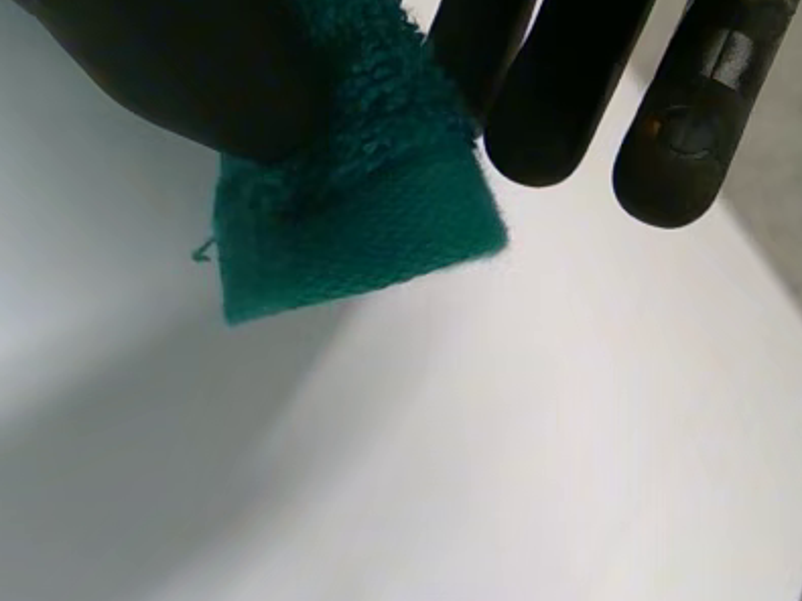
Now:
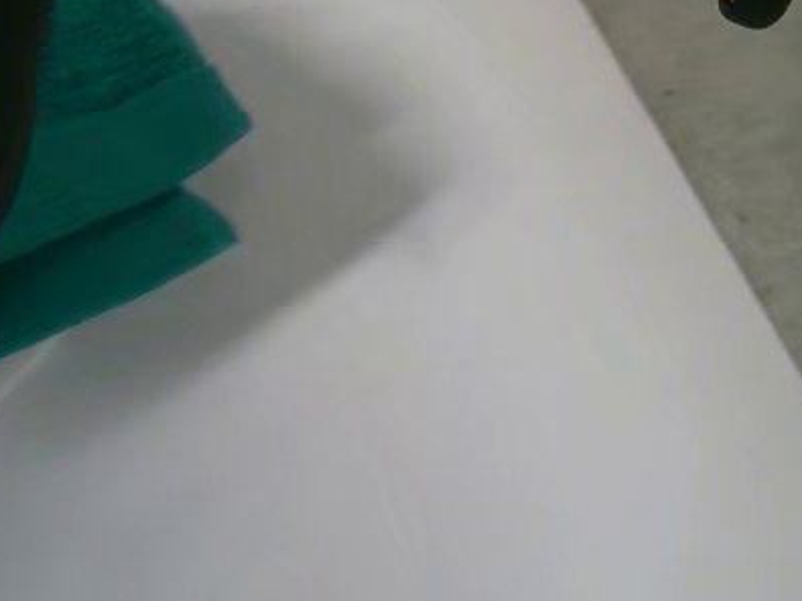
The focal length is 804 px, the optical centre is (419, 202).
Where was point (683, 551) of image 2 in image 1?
[688, 425]
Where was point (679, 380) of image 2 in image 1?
[698, 336]
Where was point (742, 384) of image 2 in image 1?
[758, 347]
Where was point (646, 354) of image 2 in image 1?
[672, 317]
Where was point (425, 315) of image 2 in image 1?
[526, 282]
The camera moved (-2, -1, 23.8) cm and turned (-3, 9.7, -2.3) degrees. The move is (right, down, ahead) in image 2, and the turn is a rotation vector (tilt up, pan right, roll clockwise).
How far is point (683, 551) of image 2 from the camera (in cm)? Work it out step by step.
Match in image 1: (688, 425)
Lens distortion: small
With the camera's turn undone = (688, 425) rotated by (3, -9.7, 2.3) degrees = (533, 380)
Disparity in y = 380 − 551 = -171 px
Pixels from centre = 380 − 202 = 178 px
Depth = (focal length × move down − pixels from centre × move ahead) / disparity = (804 × (-1) − 178 × 23.8) / (-171) = (-804 − 4236.4) / (-171) = -5040.4 / (-171) = 29.5 cm
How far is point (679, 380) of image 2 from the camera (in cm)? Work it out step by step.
Match in image 1: (698, 336)
Lens distortion: small
With the camera's turn undone = (698, 336) rotated by (3, -9.7, 2.3) degrees = (547, 296)
Disparity in x = 547 − 679 = -132 px
Pixels from centre = 547 − 419 = 128 px
Depth = (focal length × move right − pixels from centre × move ahead) / disparity = (804 × (-2) − 128 × 23.8) / (-132) = (-1608 − 3046.4) / (-132) = -4654.4 / (-132) = 35.3 cm
